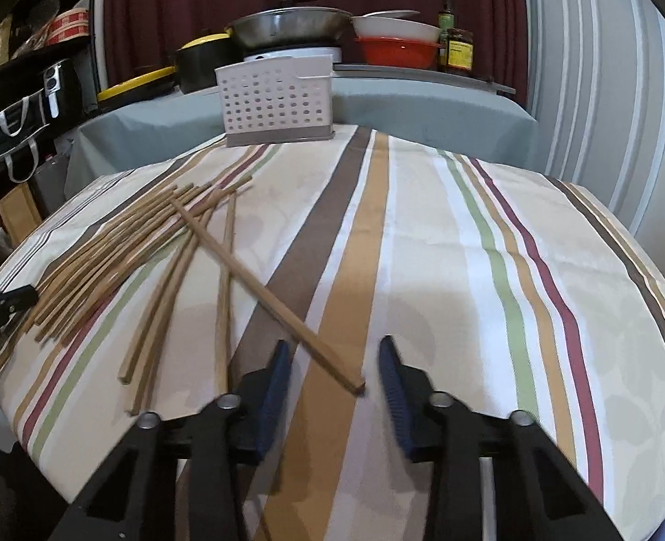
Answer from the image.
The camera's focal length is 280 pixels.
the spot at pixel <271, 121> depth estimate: 40 centimeters
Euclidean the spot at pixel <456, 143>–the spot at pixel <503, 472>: 56 centimeters
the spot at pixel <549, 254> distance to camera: 18 centimeters
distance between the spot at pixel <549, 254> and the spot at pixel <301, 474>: 23 centimeters
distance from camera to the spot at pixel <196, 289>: 17 centimeters
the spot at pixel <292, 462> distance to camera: 9 centimeters
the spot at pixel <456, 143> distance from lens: 48 centimeters
